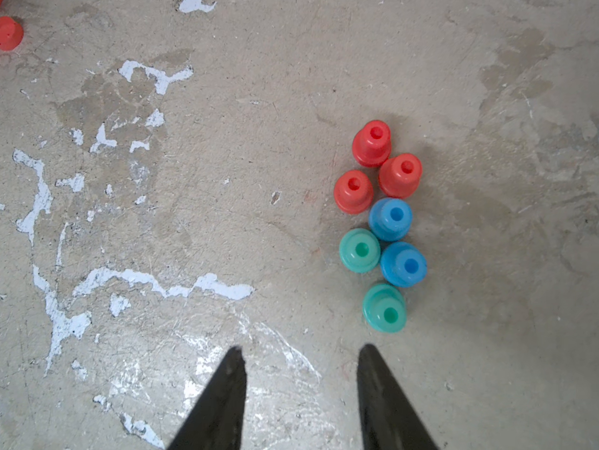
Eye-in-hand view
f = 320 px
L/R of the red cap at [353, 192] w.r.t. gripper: Right
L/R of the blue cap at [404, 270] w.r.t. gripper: Right
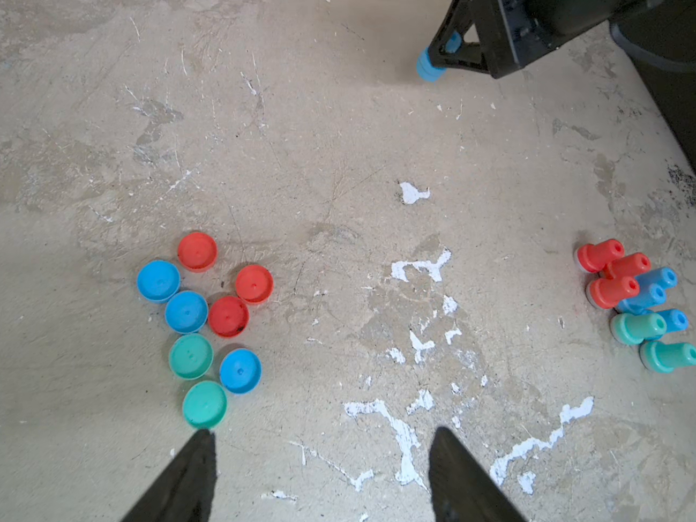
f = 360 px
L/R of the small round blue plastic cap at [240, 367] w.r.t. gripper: Left
